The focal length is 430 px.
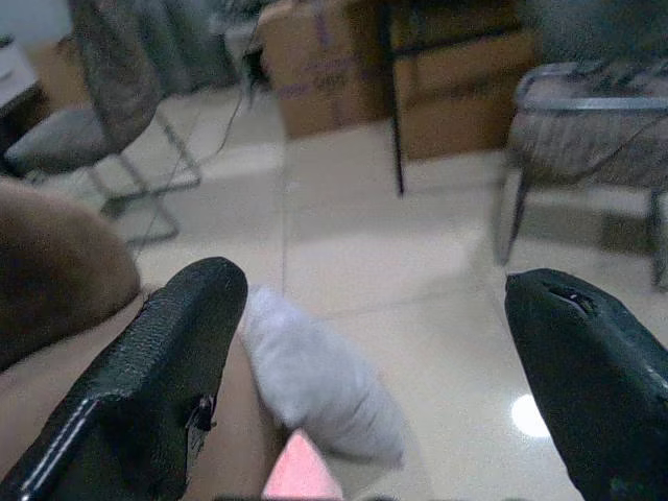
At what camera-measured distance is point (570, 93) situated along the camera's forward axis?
95.8 centimetres

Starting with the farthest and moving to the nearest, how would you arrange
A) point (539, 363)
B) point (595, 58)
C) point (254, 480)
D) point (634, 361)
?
point (595, 58)
point (254, 480)
point (539, 363)
point (634, 361)

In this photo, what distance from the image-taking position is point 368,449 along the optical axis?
75.3cm

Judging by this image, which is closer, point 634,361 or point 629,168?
point 634,361

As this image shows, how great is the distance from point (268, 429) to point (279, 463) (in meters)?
0.07

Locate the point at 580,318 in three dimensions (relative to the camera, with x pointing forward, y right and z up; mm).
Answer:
(74, 43, -12)

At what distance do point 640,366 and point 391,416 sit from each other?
807 millimetres

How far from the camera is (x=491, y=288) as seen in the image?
43.64 inches

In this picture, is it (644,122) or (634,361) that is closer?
(634,361)

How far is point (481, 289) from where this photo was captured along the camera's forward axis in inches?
43.74

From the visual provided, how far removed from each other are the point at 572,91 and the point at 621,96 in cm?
9.9

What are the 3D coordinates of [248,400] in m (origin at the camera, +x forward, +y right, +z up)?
(0.610, -0.122, -0.212)

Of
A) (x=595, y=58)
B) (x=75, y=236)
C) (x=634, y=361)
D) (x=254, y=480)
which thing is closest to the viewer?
(x=634, y=361)

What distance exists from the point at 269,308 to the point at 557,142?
2.186ft

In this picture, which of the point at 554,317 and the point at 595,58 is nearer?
the point at 554,317

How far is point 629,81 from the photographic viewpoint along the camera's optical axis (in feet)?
3.14

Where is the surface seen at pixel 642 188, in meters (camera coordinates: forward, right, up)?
(0.858, 0.622, 0.129)

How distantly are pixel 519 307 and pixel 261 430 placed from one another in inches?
22.58

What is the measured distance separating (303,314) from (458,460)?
0.42m

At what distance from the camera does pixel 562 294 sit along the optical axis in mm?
81

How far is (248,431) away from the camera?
1.895ft

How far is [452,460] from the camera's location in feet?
2.68

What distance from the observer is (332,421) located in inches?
25.43
